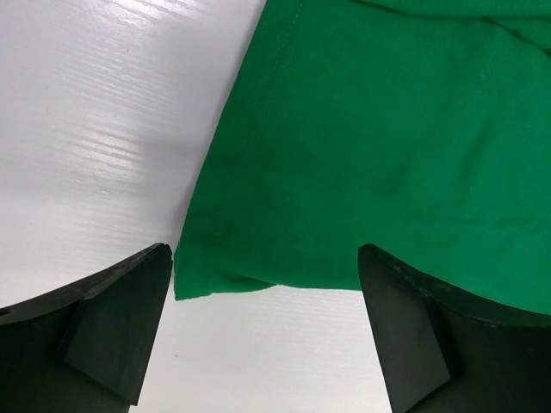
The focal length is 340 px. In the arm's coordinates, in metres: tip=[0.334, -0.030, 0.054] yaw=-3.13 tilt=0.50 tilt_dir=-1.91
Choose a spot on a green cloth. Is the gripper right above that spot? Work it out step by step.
Green cloth: at (389, 125)
Where the gripper would land: (253, 211)
Offset right in the image ≈ 0.073 m
Offset up in the image ≈ 0.045 m
Image right, in the arm's axes = (cos(yaw), sin(yaw)) = (cos(-3.13), sin(-3.13)) = (-1.000, -0.012)
Image up, in the arm's axes = (-sin(yaw), cos(yaw)) = (0.012, -1.000)
Move = offset right * image right + offset up * image up = 0.073 * (-1.000, -0.012) + 0.045 * (0.012, -1.000) = (-0.072, -0.046) m
Target = tip + move = (0.334, -0.030) + (-0.072, -0.046) = (0.262, -0.076) m
Length of the move = sqrt((-0.072)^2 + (-0.046)^2) = 0.085 m
Lined up (within 0.02 m)? 0.085 >= 0.02, so no
